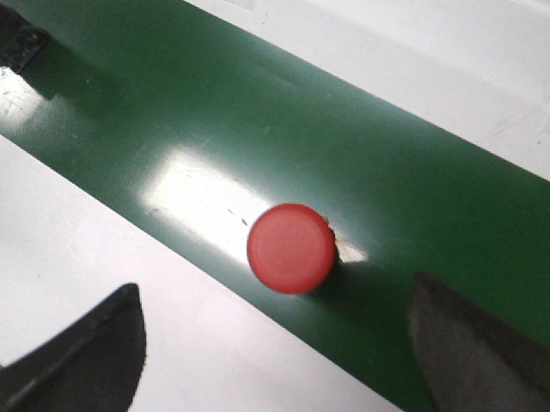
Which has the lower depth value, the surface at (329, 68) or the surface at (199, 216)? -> The surface at (199, 216) is closer.
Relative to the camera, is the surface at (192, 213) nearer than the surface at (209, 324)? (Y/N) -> Y
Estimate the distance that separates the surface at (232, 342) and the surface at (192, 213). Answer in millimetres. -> My estimate is 112 mm.
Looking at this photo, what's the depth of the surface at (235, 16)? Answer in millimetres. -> I'd say 369 mm.
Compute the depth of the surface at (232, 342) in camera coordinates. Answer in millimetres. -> Close to 318 mm.
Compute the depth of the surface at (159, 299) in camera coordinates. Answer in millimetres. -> Somewhere near 333 mm.
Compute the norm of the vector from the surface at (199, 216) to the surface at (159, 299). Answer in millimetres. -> ~105 mm
